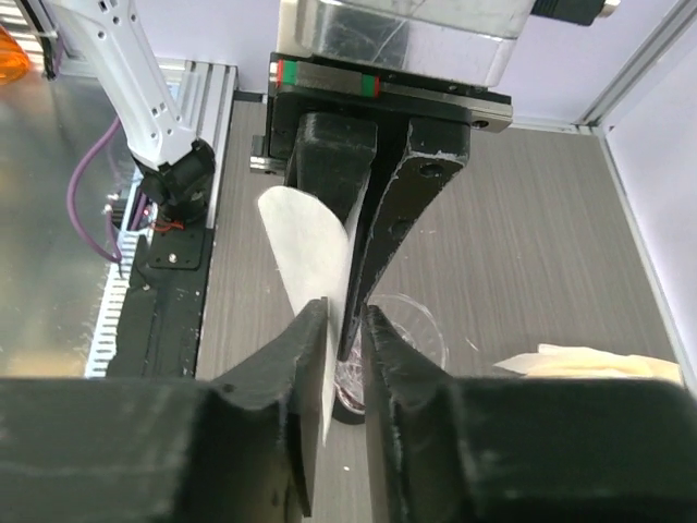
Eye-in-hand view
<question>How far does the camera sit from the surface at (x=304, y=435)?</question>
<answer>0.077 m</answer>
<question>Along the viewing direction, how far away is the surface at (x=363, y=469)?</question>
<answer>0.515 m</answer>
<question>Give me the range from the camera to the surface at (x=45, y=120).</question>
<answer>0.668 m</answer>
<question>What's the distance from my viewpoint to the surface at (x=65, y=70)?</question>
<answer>0.715 m</answer>
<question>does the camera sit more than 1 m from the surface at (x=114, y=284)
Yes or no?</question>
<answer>no</answer>
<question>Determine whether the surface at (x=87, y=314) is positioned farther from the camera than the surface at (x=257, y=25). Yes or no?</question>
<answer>no</answer>
